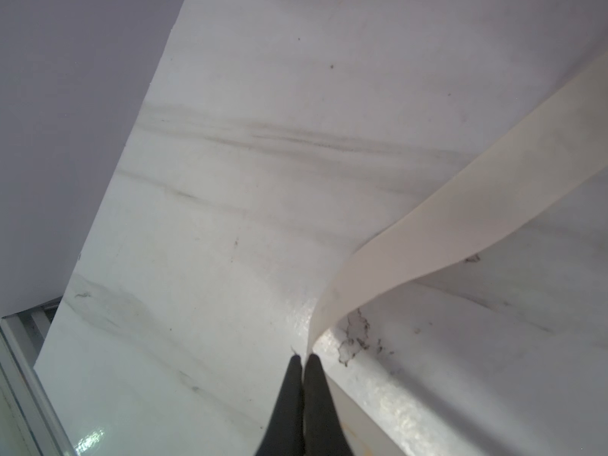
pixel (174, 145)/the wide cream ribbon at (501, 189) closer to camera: the wide cream ribbon at (501, 189)
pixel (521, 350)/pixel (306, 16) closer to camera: pixel (521, 350)
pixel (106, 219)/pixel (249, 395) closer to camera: pixel (249, 395)
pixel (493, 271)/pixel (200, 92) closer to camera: pixel (493, 271)
